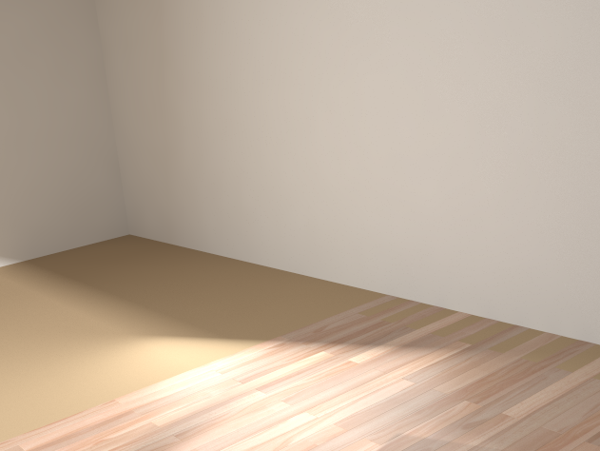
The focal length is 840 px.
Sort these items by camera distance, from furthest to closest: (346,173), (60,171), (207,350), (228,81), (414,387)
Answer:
(60,171), (228,81), (346,173), (207,350), (414,387)

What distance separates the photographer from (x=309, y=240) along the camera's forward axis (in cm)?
494

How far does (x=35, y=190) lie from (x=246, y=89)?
2.27 m

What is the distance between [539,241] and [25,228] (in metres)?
4.31

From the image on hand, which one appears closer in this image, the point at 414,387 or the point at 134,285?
the point at 414,387

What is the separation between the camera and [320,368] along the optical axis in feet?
11.8

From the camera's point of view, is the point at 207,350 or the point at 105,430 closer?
the point at 105,430

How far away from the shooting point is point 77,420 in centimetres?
347

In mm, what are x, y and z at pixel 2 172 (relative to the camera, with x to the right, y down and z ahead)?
(-2210, -404, 6394)

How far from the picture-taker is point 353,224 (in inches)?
180

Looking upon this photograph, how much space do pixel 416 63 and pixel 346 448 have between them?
1841 millimetres

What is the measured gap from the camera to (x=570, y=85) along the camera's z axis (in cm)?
322

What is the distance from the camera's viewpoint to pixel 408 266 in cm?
428

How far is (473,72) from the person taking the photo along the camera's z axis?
362 centimetres

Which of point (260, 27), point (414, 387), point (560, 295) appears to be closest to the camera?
point (414, 387)

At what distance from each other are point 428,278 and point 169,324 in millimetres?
1370

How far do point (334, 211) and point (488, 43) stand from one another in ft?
4.94

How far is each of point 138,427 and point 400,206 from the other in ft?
5.47

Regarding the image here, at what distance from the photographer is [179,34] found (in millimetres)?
5666

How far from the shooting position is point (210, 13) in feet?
17.3

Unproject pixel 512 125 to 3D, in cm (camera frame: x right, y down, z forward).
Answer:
(91, -43, 350)

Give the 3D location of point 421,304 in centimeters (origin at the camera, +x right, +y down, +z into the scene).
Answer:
(61, 39, 423)

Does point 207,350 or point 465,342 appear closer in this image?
point 465,342
